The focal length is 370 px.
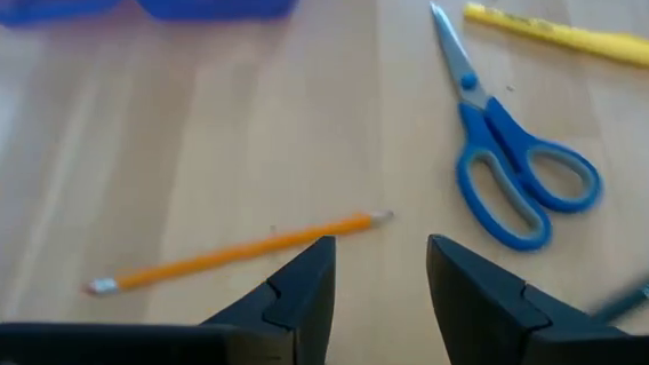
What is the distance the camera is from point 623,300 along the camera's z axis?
18.4 cm

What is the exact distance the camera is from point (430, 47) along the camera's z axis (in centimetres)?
27.3

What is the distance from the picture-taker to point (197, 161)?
256mm

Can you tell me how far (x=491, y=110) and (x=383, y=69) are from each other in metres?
0.082

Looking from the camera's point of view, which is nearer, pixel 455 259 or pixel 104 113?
pixel 455 259

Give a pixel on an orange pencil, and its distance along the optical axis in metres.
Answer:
(237,251), 0.224 metres

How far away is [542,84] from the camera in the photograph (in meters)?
0.248

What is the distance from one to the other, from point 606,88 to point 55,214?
380 millimetres

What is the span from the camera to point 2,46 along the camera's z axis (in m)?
0.326

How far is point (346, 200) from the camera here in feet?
0.758

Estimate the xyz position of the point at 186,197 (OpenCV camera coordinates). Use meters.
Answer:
(-0.090, 0.010, 0.246)

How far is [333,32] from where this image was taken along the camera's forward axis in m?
0.290

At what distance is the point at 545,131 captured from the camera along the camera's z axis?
0.768 feet

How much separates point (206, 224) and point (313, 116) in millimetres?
102

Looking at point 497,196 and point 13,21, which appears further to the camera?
point 13,21

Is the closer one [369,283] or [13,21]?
[369,283]

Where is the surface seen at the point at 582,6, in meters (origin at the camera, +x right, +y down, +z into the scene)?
(0.195, -0.133, 0.272)

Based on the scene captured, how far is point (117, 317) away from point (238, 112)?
151 millimetres
